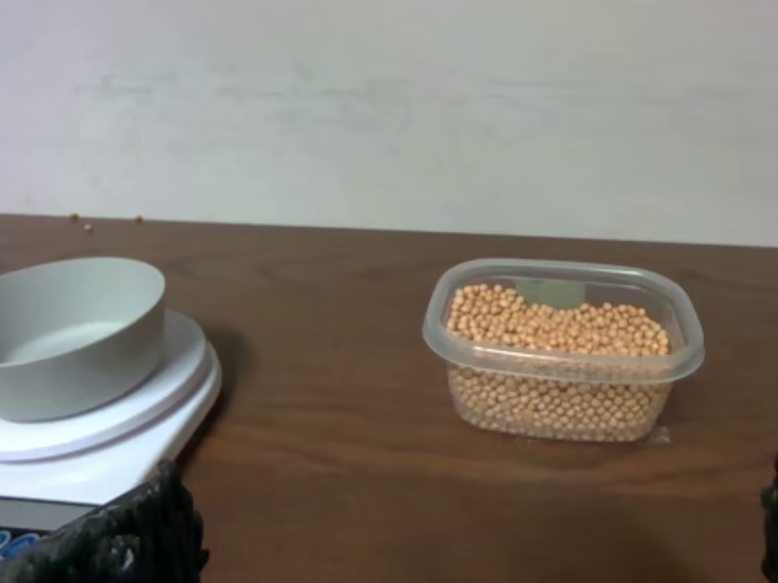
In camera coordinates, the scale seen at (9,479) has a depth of 28.7 cm.
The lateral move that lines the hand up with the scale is 23.4 cm to the left.
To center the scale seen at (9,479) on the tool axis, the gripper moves 23.4 cm to the left and 12.3 cm down.
